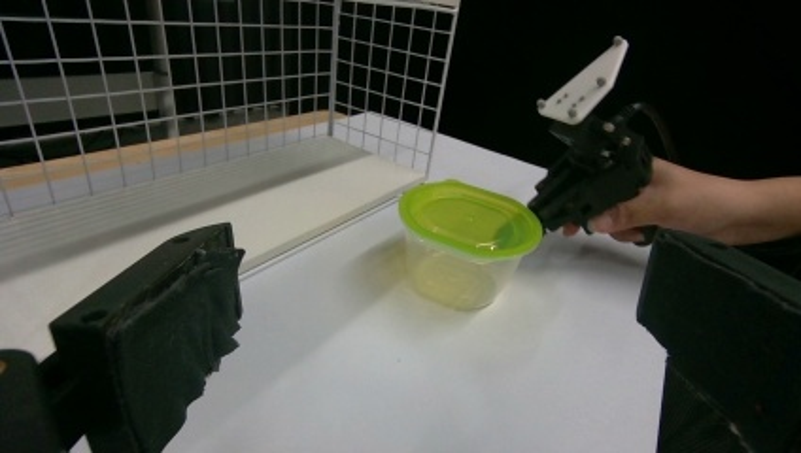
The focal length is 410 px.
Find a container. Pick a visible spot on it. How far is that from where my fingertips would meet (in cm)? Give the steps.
Where the fingertips would meet: at (435, 254), depth ≈ 11.4 cm
Container: at (475, 231), depth ≈ 32.8 cm
Ahead = object depth - fingertip depth = 32.8 - 11.4 = 21.4 cm
Right of the fingertips ≈ 5.0 cm
Down from the fingertips ≈ -0.4 cm
Straight-line distance = √(ahead² + right² + down²) = √(21.4² + 5.0² + (-0.4)²) = 22.0 cm
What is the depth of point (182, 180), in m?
0.379
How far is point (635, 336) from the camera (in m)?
0.304
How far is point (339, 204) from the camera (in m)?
0.386
